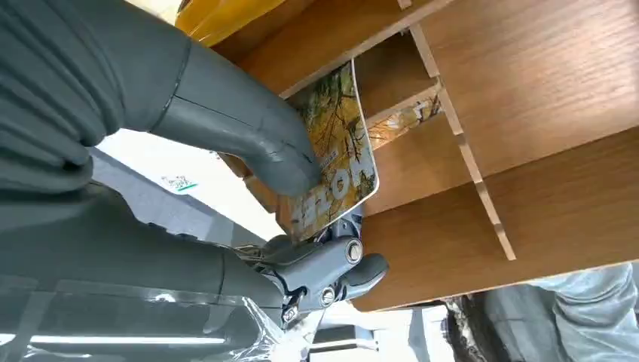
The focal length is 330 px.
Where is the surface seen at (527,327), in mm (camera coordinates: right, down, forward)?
(374, 261, 584)

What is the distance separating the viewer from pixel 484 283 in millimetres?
190

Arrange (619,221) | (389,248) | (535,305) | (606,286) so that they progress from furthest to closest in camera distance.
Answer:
1. (535,305)
2. (606,286)
3. (389,248)
4. (619,221)

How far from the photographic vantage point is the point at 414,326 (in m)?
2.888

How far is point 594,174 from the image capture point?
18.7cm

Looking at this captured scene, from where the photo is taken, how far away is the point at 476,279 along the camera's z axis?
0.193 metres

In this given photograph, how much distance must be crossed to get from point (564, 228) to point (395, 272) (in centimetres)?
10.1

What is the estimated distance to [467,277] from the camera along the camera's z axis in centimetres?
19.7

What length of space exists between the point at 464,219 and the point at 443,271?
3.7 centimetres

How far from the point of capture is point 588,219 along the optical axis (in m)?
0.179

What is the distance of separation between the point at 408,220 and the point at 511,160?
77 millimetres

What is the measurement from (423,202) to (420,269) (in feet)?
0.161

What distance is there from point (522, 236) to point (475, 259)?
30mm

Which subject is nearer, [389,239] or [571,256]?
[571,256]

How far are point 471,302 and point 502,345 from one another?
98 millimetres

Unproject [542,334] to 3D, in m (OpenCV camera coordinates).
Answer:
(0.387, 0.264, 0.562)

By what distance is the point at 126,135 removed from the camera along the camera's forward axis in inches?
8.53

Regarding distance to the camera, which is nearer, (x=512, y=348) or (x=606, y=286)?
(x=606, y=286)

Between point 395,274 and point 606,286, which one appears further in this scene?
point 606,286

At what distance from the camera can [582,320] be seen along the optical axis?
1.530 ft

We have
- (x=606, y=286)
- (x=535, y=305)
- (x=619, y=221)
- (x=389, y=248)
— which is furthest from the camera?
(x=535, y=305)

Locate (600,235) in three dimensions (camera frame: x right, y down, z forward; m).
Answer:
(0.150, 0.028, 0.173)

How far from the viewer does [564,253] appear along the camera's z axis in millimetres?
177
